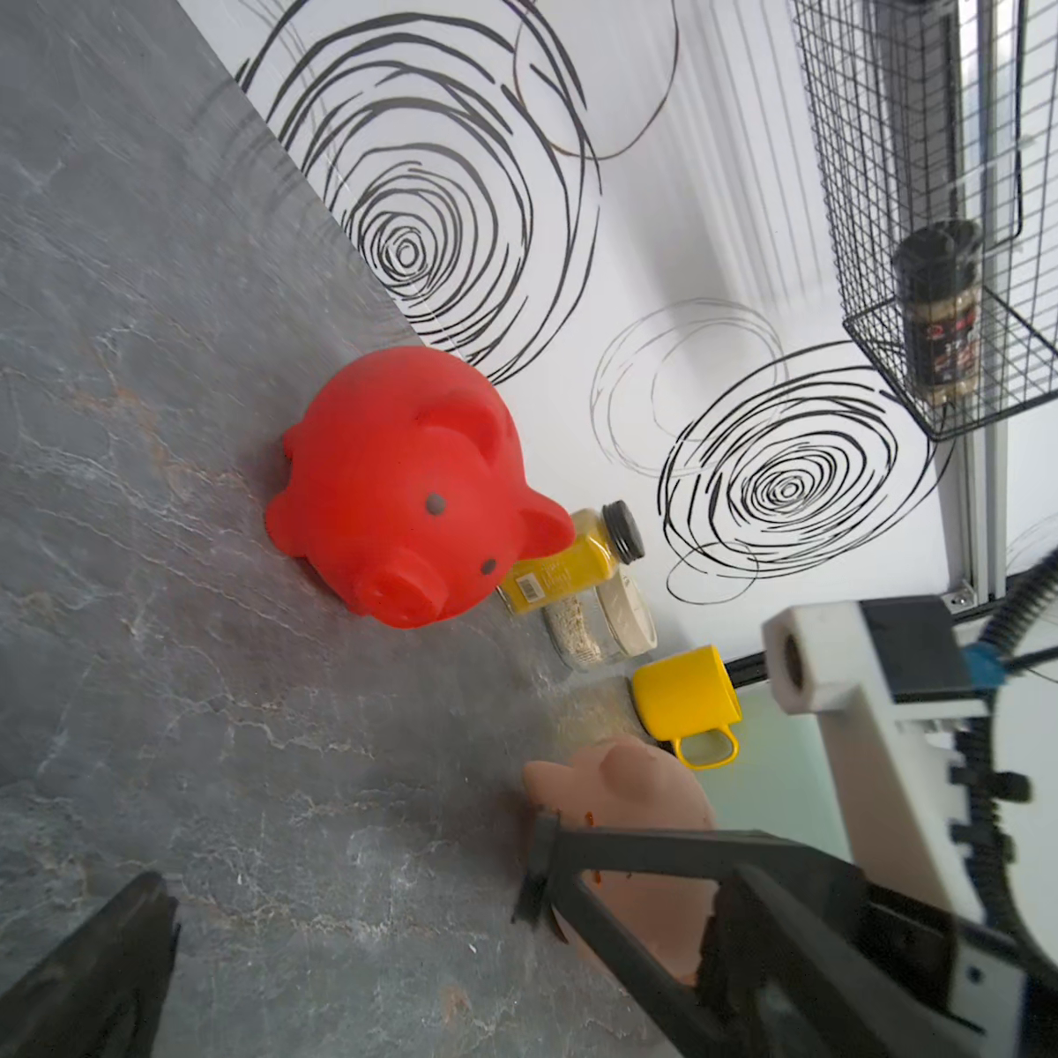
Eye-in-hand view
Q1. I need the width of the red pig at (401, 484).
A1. In reality, the red pig at (401, 484) is 0.100 m wide.

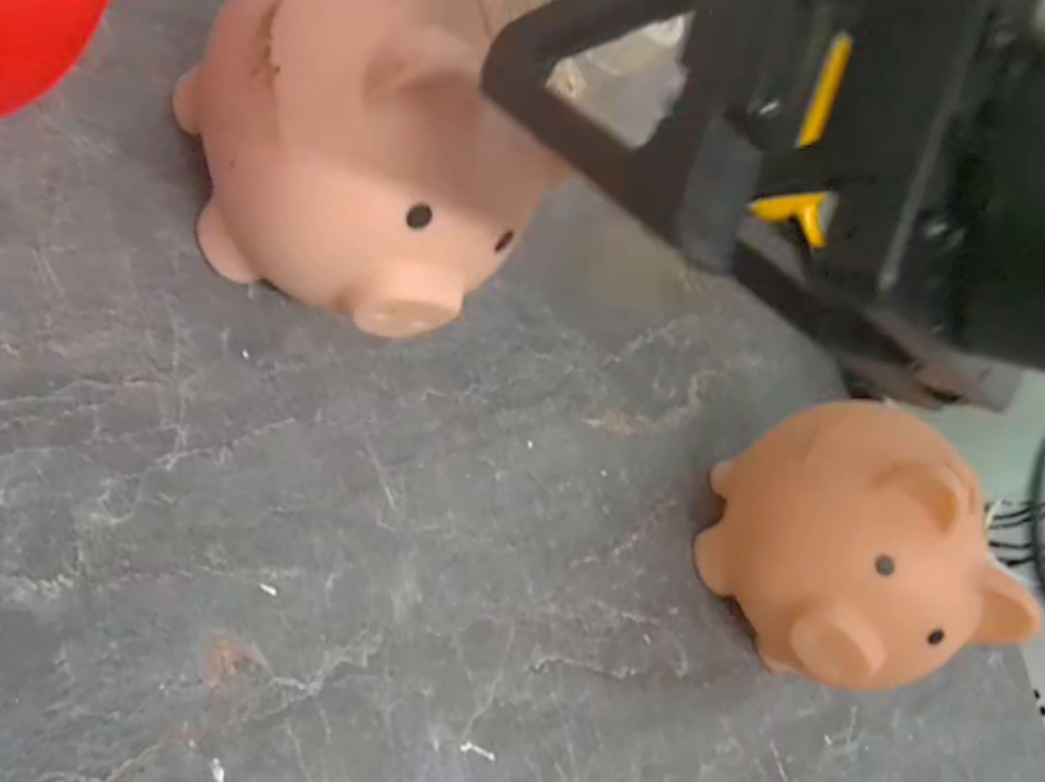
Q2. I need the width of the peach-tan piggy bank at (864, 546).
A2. In reality, the peach-tan piggy bank at (864, 546) is 0.103 m wide.

